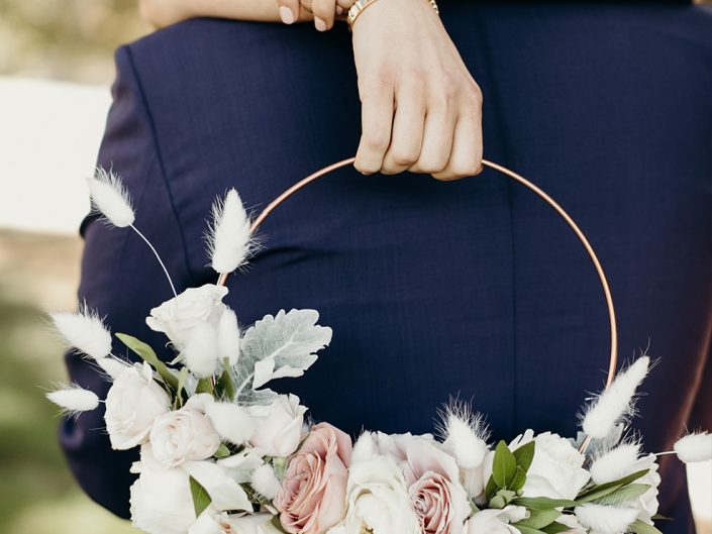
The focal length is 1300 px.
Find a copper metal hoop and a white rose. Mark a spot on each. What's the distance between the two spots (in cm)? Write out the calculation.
Copper metal hoop: at (515, 179), depth: about 86.9 cm
White rose: at (549, 466), depth: about 79.9 cm
Difference in the image plane: about 18.2 cm
Depth difference = 86.9 - 79.9 = 7.0 cm
Straight-line distance = sqrt(difference in the image plane^2 + depth difference^2) = sqrt(18.2^2 + 7.0^2) = 19.5 cm
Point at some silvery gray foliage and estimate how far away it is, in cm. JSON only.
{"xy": [278, 351], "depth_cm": 80.2}
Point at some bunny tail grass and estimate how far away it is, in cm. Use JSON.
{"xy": [228, 234], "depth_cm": 77.7}
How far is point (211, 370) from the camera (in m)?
0.762
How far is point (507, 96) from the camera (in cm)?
89.4
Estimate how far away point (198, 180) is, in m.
0.867
